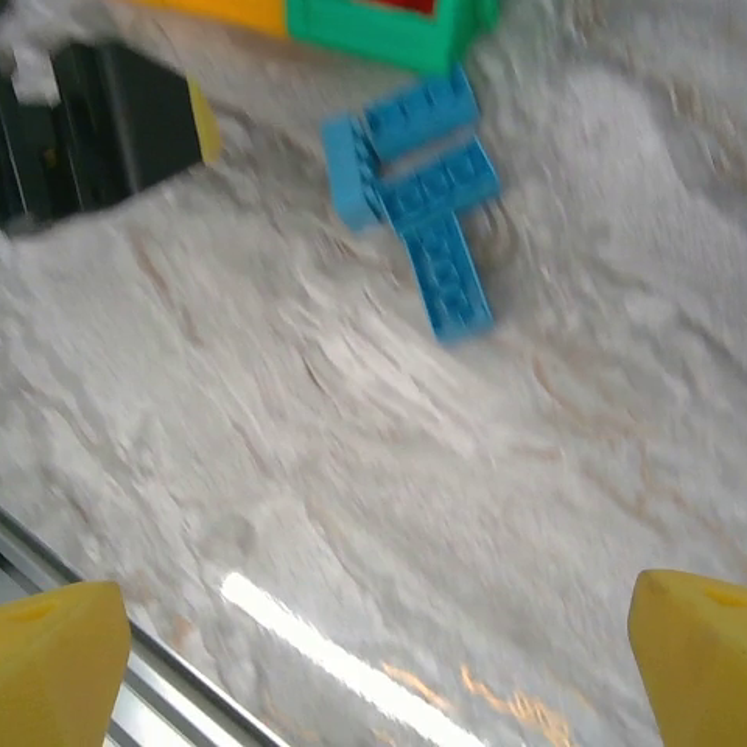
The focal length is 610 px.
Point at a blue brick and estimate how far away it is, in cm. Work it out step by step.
Pixel: (456, 307)
Edges: (419, 288), (475, 269)
Size in pixels = sqrt((475 - 419)^2 + (288 - 269)^2) = 59 px
Real size ≈ 3.1 cm
Depth = focal length * real size / size in pixels = 610 * 3.1 / 59 = 32.1 cm
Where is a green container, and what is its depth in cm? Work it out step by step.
Pixel: (371, 30)
Edges: (291, 36), (475, 36)
Size in pixels = 475 - 291 = 184 px
Real size ≈ 11.9 cm
Depth = focal length * real size / size in pixels = 610 * 11.9 / 184 = 39.5 cm
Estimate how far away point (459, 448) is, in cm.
32.3
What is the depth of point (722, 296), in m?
0.295
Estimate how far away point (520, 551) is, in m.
0.300
